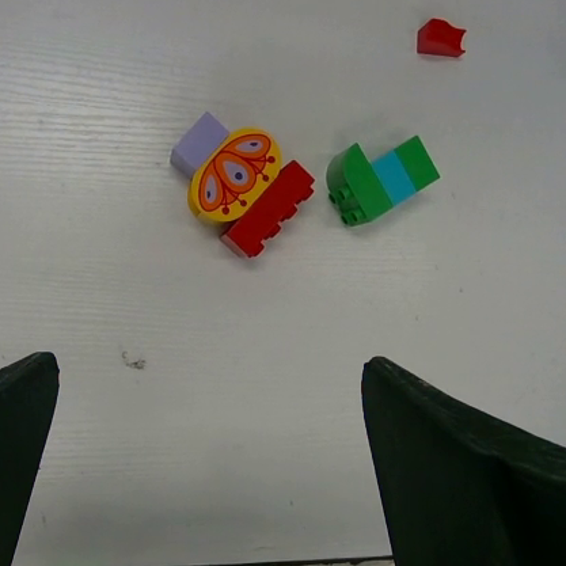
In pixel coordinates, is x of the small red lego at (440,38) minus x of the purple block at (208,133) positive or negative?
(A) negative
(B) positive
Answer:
B
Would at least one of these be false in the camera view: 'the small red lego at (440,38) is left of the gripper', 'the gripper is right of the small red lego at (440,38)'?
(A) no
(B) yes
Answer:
B
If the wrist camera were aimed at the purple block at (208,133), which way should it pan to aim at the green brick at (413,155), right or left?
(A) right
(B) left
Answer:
A
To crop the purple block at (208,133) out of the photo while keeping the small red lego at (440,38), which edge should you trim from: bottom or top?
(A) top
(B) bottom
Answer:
B
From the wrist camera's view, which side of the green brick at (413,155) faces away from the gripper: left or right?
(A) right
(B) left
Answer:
A
